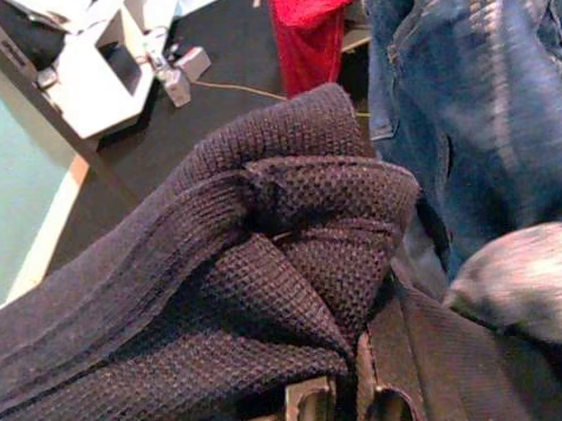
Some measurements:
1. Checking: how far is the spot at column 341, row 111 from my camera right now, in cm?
8 cm
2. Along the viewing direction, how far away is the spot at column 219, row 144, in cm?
7 cm
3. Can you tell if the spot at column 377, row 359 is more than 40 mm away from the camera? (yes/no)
yes
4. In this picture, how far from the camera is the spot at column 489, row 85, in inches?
7 in
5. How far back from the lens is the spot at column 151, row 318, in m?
0.07 m
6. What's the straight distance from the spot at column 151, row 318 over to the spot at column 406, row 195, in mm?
44 mm
